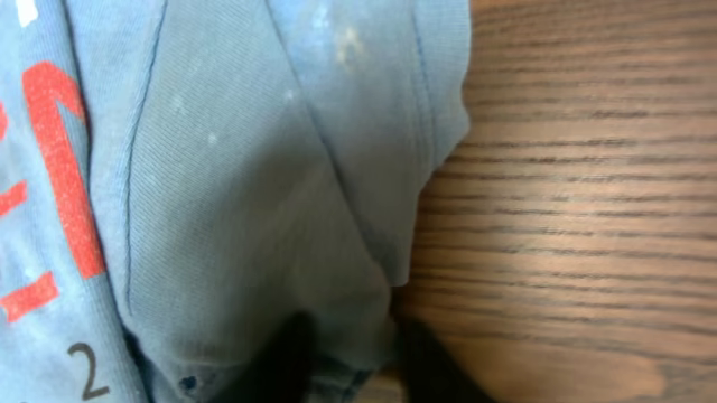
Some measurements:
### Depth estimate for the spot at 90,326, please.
Around 0.088 meters.

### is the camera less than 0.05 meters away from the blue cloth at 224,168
No.

